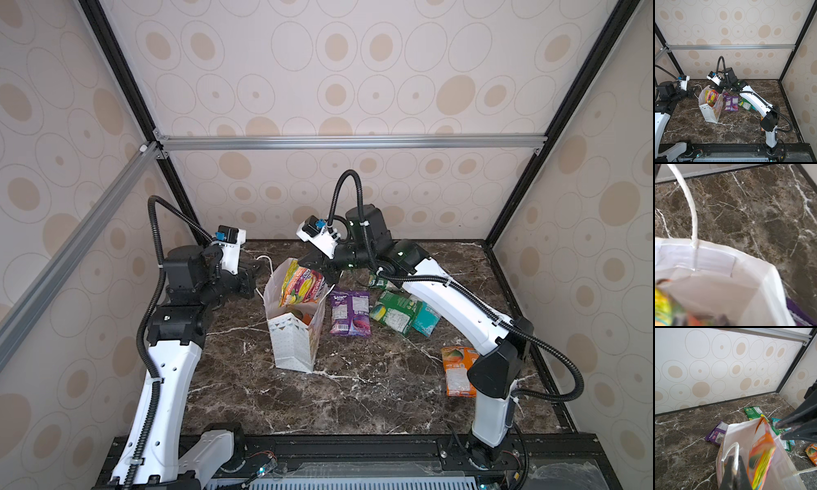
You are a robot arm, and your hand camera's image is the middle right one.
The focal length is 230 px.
What's the distance to the point at [753, 226] from the camera position? Use mm. Answer: Relative to the camera, the point at [753, 226] sits at a depth of 557 millimeters.
What is the direct line distance between the point at [774, 287] and the point at [723, 210]? Use mm. Answer: The segment joining the point at [774, 287] and the point at [723, 210] has a length of 385 millimeters.
Report the depth value at the point at [770, 224]. Use mm. Answer: The camera sees the point at [770, 224] at a depth of 568 millimeters.
Is the camera closer to the point at [801, 295] than to the point at [793, 220]? Answer: yes
Checking: how far is the point at [723, 210] from my camera right now? Use mm. Answer: By my estimate, the point at [723, 210] is 565 millimeters from the camera.
What is the depth separation between the point at [774, 287] and the point at [664, 232], the farther of the two? Use mm. Answer: How much farther the point at [664, 232] is than the point at [774, 287] from the camera: 307 millimeters.
